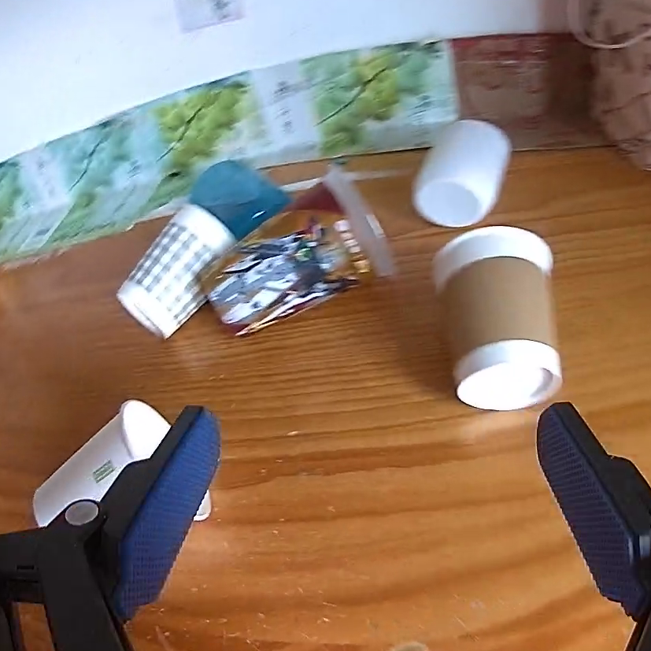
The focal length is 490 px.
Prompt: If the white cup at (460, 180) were picked up and set down right beside the brown-sleeved cup at (498, 315), would it have moved mostly toward the camera or away from the camera?
(a) toward the camera (b) away from the camera
Response: (a) toward the camera

Prompt: Suppose someone insists the brown-sleeved cup at (498, 315) is not closer to the camera than the white cup at (460, 180). Are they wrong or right?
(a) right (b) wrong
Response: (b) wrong

